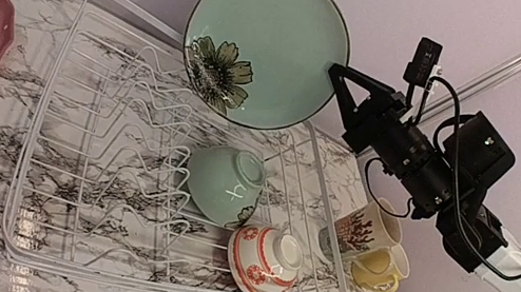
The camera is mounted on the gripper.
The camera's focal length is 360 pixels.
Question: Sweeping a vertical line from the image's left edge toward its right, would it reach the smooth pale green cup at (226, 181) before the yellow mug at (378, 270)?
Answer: Yes.

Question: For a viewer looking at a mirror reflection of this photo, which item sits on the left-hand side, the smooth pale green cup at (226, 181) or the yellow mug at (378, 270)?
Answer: The yellow mug.

